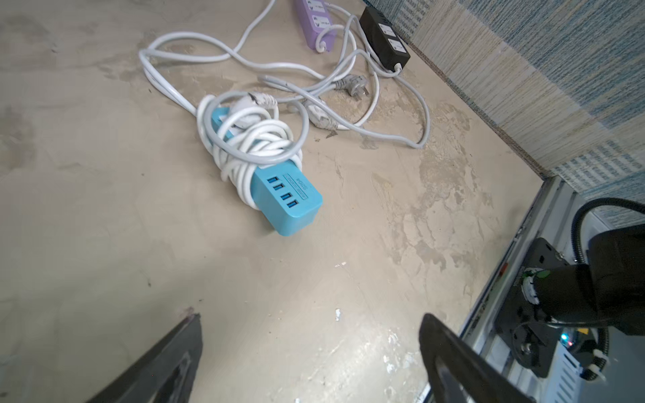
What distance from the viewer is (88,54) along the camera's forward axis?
291 millimetres

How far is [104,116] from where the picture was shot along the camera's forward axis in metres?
0.26

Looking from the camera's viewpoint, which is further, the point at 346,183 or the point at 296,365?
the point at 346,183

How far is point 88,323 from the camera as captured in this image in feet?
0.61

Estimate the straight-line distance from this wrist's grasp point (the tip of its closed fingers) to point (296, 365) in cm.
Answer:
15.4

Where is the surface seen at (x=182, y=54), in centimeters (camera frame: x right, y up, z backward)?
(-18.8, 19.2, -32.8)

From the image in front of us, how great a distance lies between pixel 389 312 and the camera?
0.845 feet

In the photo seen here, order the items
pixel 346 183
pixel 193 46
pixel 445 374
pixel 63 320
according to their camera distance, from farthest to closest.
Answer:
1. pixel 193 46
2. pixel 346 183
3. pixel 63 320
4. pixel 445 374

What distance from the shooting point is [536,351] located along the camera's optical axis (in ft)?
0.89

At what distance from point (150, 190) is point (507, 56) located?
0.67 meters

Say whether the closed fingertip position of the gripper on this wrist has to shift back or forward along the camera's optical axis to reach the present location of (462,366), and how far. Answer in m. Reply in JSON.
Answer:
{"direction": "back", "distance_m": 0.024}

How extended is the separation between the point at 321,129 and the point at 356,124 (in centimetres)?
5.8

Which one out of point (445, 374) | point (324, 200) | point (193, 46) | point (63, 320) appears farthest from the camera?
point (193, 46)

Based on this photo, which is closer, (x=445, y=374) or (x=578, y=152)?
(x=445, y=374)

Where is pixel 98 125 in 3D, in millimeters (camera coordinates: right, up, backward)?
(-243, 76, -257)

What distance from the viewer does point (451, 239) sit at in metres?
0.33

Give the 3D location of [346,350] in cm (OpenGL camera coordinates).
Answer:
(3.5, -14.7, -22.9)

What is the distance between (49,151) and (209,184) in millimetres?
157

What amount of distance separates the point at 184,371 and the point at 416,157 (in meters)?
0.40

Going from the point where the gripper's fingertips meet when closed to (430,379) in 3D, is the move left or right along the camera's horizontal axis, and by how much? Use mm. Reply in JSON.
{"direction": "right", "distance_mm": 47}

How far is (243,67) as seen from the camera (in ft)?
1.17

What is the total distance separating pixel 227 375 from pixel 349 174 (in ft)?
0.83

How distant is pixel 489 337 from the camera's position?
0.914 feet

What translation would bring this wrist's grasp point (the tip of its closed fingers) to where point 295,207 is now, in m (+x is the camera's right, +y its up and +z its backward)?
(-0.015, 0.040, -0.116)

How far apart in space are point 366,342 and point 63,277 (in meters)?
0.28

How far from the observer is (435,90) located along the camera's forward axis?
19.36 inches

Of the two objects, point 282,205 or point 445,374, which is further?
point 282,205
